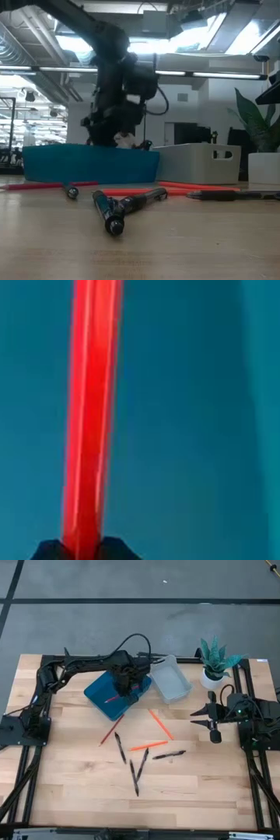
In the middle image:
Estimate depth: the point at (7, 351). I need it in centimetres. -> 13.2 cm
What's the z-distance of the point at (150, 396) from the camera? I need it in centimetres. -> 14.1 cm
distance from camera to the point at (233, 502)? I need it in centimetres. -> 15.4 cm
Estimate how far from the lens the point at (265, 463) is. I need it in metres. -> 0.152 m
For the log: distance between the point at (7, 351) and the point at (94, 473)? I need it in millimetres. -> 51 mm
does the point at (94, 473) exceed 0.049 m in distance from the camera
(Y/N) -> Y
